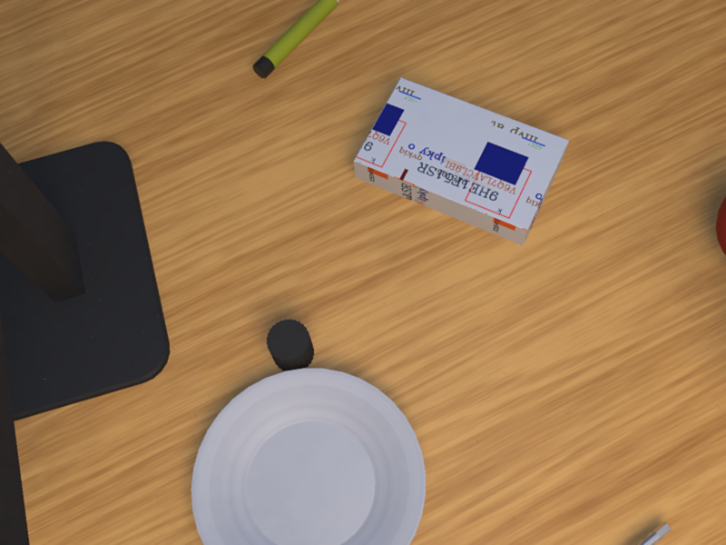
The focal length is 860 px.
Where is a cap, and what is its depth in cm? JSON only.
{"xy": [290, 345], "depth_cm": 62.9}
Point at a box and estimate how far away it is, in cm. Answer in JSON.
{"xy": [461, 160], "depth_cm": 68.6}
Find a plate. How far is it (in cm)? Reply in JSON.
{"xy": [309, 466], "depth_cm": 62.1}
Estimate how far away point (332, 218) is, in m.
0.704
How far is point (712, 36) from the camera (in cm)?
75.5
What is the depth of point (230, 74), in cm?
76.7
